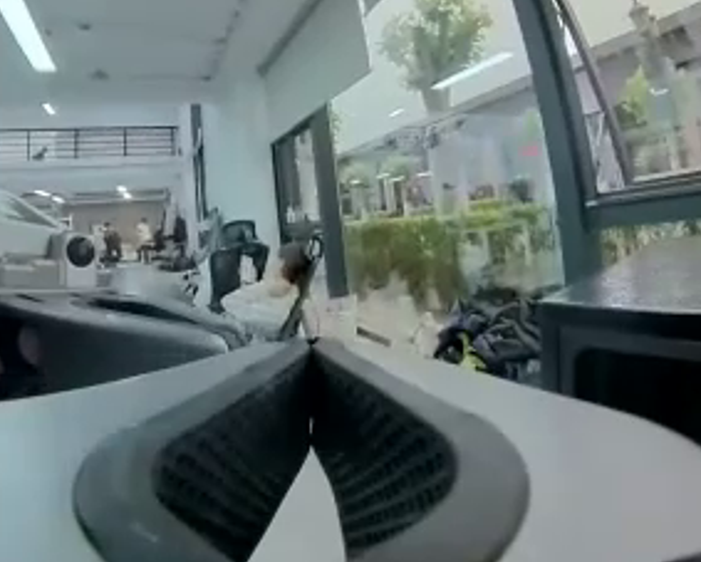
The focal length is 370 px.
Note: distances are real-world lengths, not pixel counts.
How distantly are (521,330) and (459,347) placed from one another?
30.1 cm

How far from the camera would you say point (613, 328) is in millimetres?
282

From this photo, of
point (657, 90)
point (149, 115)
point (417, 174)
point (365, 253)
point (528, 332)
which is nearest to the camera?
point (657, 90)

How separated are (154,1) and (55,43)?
1058 mm

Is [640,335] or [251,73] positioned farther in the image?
[251,73]

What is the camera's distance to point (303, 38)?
2.08 m

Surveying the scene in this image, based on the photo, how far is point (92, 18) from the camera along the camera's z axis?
1914 millimetres

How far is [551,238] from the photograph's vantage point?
3.937 feet

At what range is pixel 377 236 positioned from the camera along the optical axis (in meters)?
2.10

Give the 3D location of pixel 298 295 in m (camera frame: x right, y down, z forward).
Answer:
(-0.259, 0.079, 1.920)

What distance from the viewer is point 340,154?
7.328 ft

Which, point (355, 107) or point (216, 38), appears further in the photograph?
point (216, 38)

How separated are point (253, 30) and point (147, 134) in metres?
2.04

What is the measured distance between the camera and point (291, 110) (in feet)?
8.02

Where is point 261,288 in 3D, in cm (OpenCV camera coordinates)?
(-44.1, 4.7, 187.9)

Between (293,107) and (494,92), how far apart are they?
1.59 meters

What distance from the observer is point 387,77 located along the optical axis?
1676 mm

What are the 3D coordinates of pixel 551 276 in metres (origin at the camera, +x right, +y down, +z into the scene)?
(0.674, 0.010, 1.235)

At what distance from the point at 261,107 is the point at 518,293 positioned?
2569mm

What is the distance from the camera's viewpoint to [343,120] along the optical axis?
2108 mm

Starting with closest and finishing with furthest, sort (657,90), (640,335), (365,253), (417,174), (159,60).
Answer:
(640,335) < (657,90) < (417,174) < (365,253) < (159,60)

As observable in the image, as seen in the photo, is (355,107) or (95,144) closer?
(355,107)

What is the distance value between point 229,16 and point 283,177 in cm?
139.8
